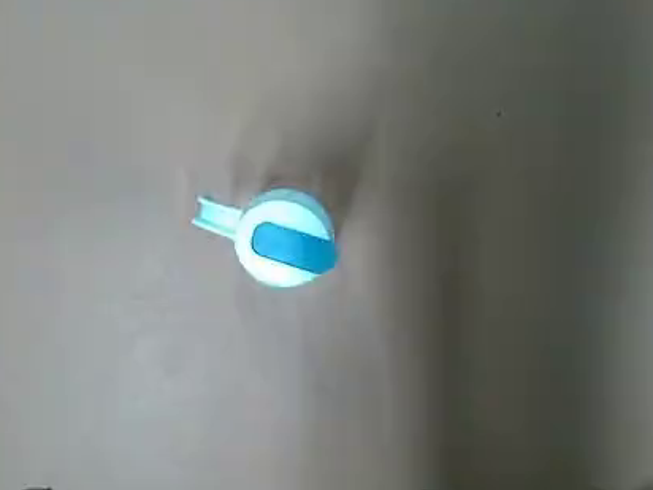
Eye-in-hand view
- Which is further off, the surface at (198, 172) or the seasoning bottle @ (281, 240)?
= surface at (198, 172)
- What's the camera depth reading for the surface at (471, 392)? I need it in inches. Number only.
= 23.7
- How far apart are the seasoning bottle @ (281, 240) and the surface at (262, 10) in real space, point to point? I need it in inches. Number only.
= 10.8
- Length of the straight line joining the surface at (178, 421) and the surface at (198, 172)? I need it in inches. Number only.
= 9.6
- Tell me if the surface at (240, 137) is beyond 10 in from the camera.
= Yes
